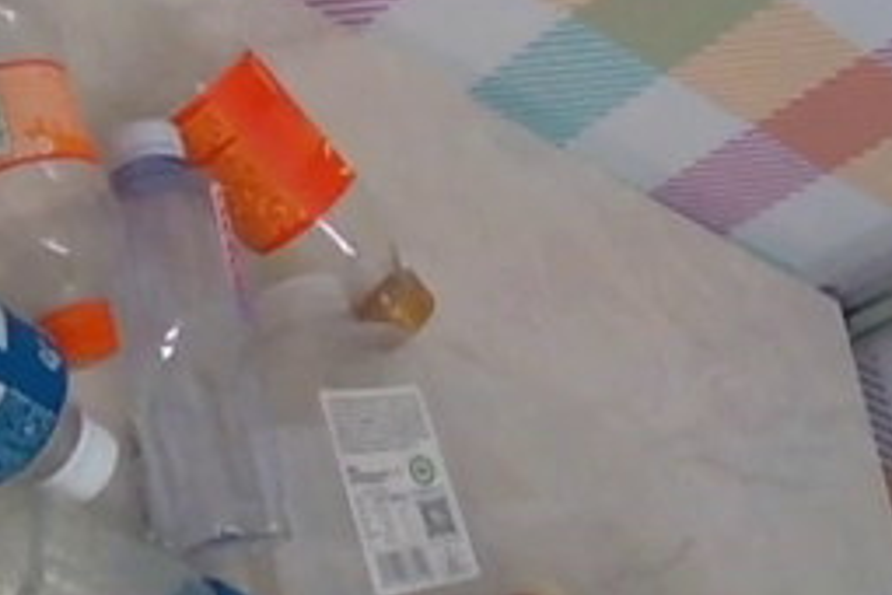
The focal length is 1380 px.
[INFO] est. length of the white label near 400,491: 81 millimetres
